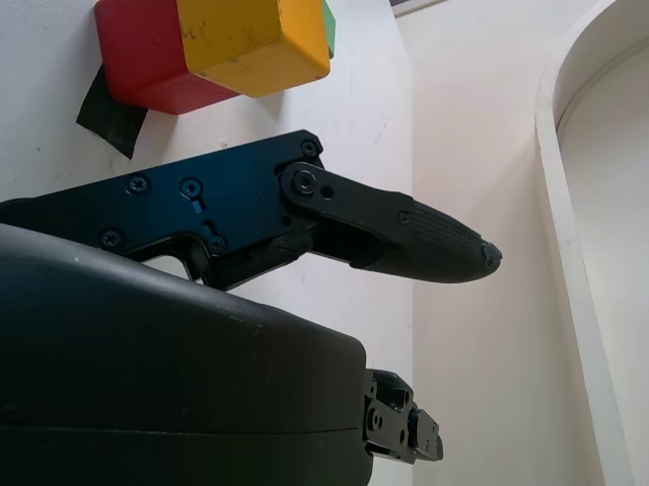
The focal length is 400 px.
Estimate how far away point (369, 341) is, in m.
0.51
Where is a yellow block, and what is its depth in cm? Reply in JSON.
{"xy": [258, 48], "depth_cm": 15.7}
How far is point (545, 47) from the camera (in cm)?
84.5
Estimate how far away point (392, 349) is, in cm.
60.4
